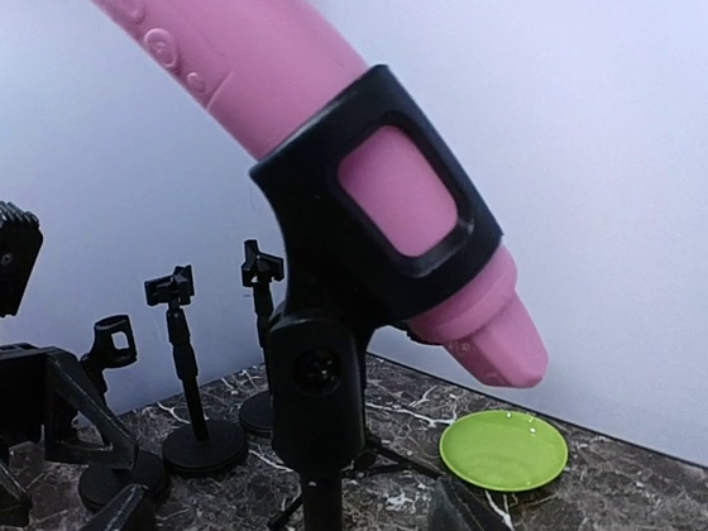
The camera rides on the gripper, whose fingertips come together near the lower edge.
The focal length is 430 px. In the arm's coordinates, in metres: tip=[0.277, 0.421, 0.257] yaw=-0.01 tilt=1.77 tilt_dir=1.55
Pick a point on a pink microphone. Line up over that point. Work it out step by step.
Pink microphone: at (250, 51)
Where the gripper would land: (293, 509)
Gap right in the picture ≈ 0.000 m
Gap up in the picture ≈ 0.003 m
Picture right, in the arm's axes = (cos(yaw), sin(yaw)) = (cos(-0.01), sin(-0.01)) = (1.000, -0.010)
Picture up, in the arm's axes = (-sin(yaw), cos(yaw)) = (0.010, 1.000)
Move = gap right × picture right + gap up × picture up = 0.000 × (1.000, -0.010) + 0.003 × (0.010, 1.000) = (0.000, 0.003) m
Target = tip + move = (0.277, 0.421) + (0.000, 0.003) = (0.277, 0.424) m
Distance to move = √(0.000² + 0.003²) = 0.003 m
Lined up already (within 0.02 m)? 0.003 < 0.02, so yes
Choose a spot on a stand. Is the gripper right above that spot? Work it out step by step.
Stand: at (204, 449)
Where the gripper would land: (293, 509)
Gap right in the picture ≈ -0.126 m
Gap up in the picture ≈ 0.352 m
Picture right, in the arm's axes = (cos(yaw), sin(yaw)) = (cos(-0.01), sin(-0.01)) = (1.000, -0.010)
Picture up, in the arm's axes = (-sin(yaw), cos(yaw)) = (0.010, 1.000)
Move = gap right × picture right + gap up × picture up = -0.126 × (1.000, -0.010) + 0.352 × (0.010, 1.000) = (-0.122, 0.353) m
Target = tip + move = (0.277, 0.421) + (-0.122, 0.353) = (0.155, 0.774) m
Distance to move = √((-0.122)² + 0.353²) = 0.373 m
Lined up (within 0.02 m)? 0.373 ≥ 0.02, so no
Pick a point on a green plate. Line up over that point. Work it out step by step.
Green plate: at (503, 451)
Where the gripper would land: (293, 509)
Gap right in the picture ≈ 0.224 m
Gap up in the picture ≈ 0.298 m
Picture right, in the arm's axes = (cos(yaw), sin(yaw)) = (cos(-0.01), sin(-0.01)) = (1.000, -0.010)
Picture up, in the arm's axes = (-sin(yaw), cos(yaw)) = (0.010, 1.000)
Move = gap right × picture right + gap up × picture up = 0.224 × (1.000, -0.010) + 0.298 × (0.010, 1.000) = (0.227, 0.296) m
Target = tip + move = (0.277, 0.421) + (0.227, 0.296) = (0.504, 0.717) m
Distance to move = √(0.227² + 0.296²) = 0.373 m
Lined up already (within 0.02 m)? 0.373 ≥ 0.02, so no
